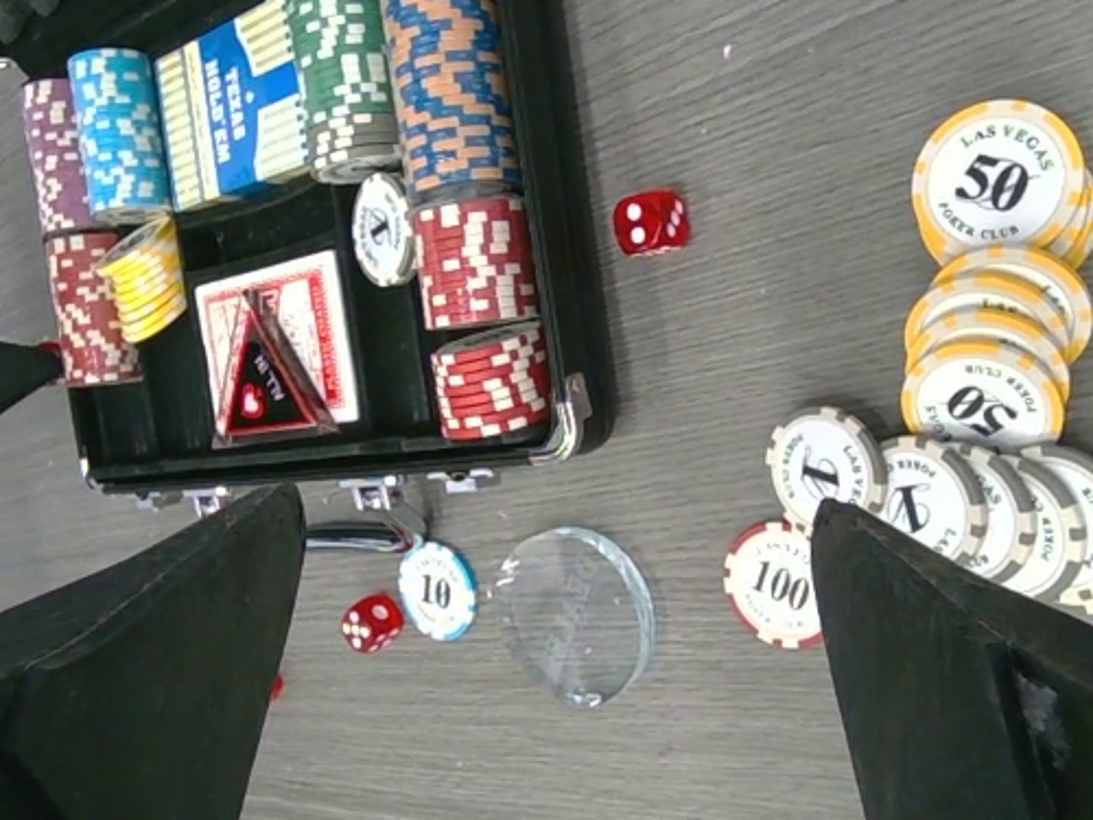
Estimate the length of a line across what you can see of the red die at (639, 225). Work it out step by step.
Actual span ≈ 2.3 cm
Opposite edges: (614, 232), (686, 214)
Apparent span = √((686 - 614)² + (232 - 214)²) = 74 px
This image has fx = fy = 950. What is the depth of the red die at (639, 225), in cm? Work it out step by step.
Distance from the camera = focal length × actual span / apparent span = 950 × 2.3 / 74 = 29.5 cm
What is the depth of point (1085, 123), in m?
0.23
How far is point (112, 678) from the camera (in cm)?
8.9
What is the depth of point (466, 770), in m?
0.39
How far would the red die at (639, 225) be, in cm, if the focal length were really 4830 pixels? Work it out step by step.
Distance from the camera = focal length × actual span / apparent span = 4830 × 2.3 / 74 = 150.1 cm
